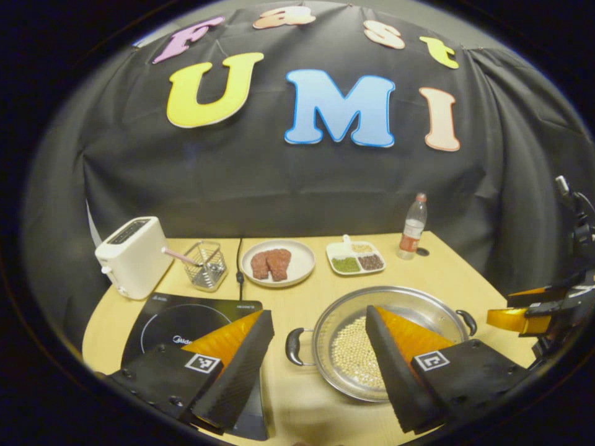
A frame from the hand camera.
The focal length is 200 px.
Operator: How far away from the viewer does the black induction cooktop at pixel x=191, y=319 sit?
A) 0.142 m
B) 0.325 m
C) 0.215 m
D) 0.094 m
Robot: B
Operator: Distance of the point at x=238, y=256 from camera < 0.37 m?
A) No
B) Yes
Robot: A
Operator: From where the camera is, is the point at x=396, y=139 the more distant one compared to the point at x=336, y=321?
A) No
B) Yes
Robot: B
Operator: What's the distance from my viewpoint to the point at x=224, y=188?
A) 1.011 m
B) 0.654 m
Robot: B
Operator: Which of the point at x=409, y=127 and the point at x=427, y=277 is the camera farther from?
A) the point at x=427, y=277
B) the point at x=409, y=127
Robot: B
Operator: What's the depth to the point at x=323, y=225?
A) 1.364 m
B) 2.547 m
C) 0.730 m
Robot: C
